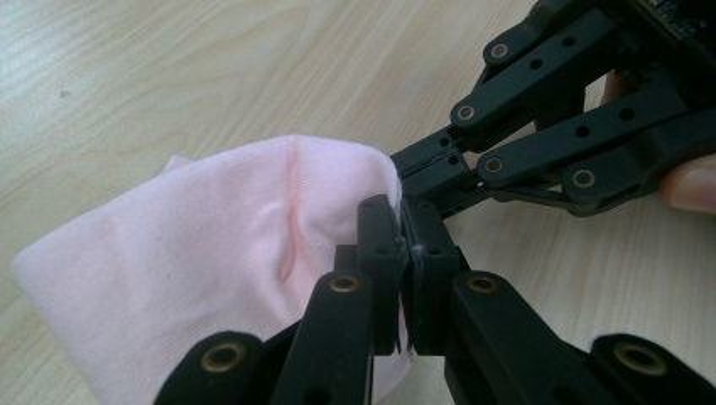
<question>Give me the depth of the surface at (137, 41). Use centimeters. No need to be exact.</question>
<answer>Estimated at 16 centimeters.</answer>
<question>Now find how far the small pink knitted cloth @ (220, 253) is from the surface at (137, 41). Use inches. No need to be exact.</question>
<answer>About 5 inches.</answer>
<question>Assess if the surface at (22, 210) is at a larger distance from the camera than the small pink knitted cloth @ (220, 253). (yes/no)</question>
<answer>yes</answer>
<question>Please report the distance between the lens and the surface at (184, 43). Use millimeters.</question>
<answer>Depth: 162 millimeters.</answer>
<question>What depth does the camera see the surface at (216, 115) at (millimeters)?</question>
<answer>About 149 millimeters from the camera.</answer>
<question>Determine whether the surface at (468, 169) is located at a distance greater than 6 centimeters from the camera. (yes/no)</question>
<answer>yes</answer>
